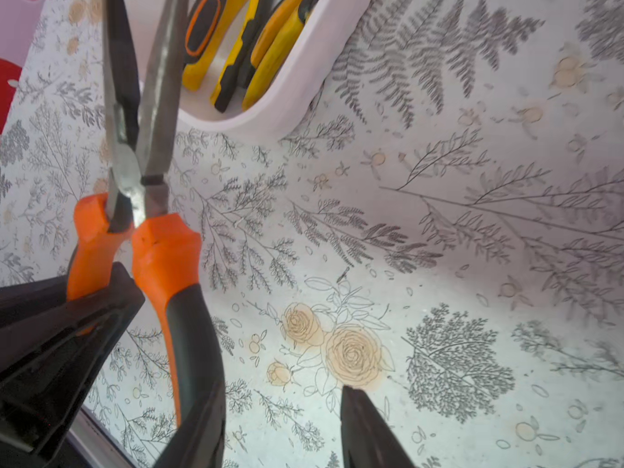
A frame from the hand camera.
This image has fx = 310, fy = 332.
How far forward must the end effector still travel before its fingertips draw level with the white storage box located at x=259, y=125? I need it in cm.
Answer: 14.2 centimeters
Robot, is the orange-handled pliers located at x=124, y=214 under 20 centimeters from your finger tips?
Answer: yes
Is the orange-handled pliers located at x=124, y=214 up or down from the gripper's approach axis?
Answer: up
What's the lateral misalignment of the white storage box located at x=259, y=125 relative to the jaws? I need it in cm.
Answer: left 1.4 centimeters
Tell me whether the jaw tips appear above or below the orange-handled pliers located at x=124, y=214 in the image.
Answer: below
